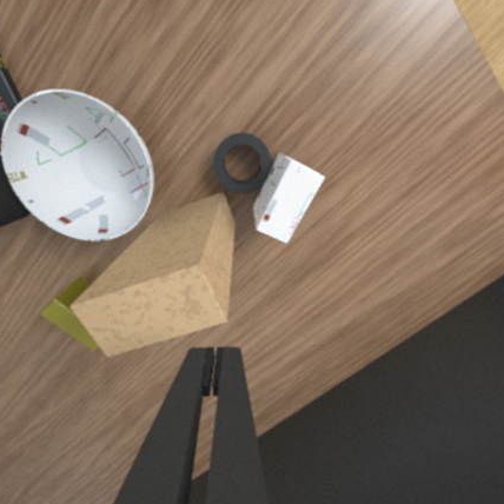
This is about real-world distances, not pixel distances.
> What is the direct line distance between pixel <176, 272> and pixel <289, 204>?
Approx. 11 centimeters
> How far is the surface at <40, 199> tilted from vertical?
Approx. 20°
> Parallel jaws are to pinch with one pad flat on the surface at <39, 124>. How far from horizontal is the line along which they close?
Approx. 29°
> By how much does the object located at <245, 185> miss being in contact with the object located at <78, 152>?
Approx. 5 centimeters
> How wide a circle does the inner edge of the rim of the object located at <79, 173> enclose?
Approx. 10 centimeters
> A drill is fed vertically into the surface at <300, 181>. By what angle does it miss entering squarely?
Approx. 0°
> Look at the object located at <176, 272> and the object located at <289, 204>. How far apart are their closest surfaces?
Approx. 2 centimeters
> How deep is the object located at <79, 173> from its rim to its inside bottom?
Approx. 5 centimeters
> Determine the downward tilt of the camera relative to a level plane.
Approx. 66°
